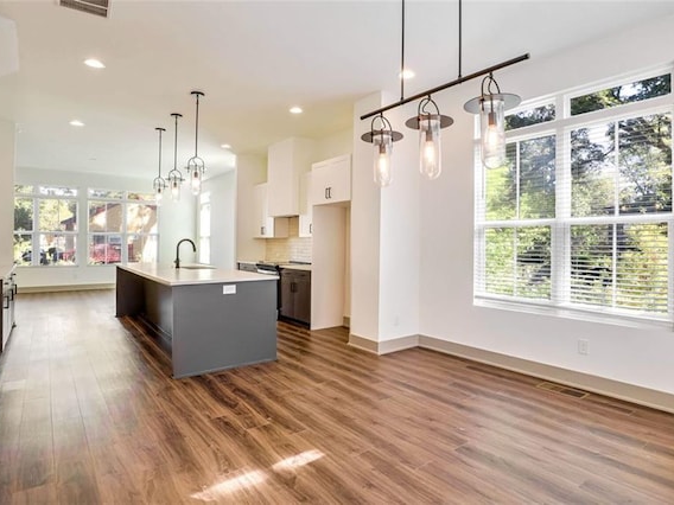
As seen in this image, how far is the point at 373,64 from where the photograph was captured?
152 inches

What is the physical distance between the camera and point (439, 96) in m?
4.60

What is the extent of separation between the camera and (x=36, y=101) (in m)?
5.14

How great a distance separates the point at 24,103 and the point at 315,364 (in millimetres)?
4855

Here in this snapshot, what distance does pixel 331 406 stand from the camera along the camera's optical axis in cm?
309

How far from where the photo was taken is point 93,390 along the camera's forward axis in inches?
135

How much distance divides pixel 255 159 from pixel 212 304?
4.73 meters

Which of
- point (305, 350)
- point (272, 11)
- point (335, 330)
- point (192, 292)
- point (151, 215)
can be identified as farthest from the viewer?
point (151, 215)

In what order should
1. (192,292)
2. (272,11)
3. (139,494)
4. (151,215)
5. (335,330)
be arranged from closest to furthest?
(139,494) → (272,11) → (192,292) → (335,330) → (151,215)

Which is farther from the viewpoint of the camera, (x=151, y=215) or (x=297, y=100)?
(x=151, y=215)

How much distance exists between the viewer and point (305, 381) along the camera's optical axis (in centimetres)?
366

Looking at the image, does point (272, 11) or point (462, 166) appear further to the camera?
point (462, 166)

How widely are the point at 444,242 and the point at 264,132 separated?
3358 millimetres

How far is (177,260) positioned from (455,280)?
361 centimetres

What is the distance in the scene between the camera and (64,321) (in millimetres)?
6300

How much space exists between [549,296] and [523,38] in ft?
7.44

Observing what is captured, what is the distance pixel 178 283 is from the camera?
144 inches

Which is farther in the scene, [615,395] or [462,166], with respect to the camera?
[462,166]

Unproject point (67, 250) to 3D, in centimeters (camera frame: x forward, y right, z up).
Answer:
(1025, -659, 4)

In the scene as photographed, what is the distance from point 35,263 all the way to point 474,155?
1032 centimetres

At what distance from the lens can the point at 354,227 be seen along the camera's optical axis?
4.90m

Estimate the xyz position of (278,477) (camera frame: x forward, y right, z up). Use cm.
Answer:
(215, -31, -118)

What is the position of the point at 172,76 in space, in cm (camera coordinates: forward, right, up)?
(422, -167, 180)
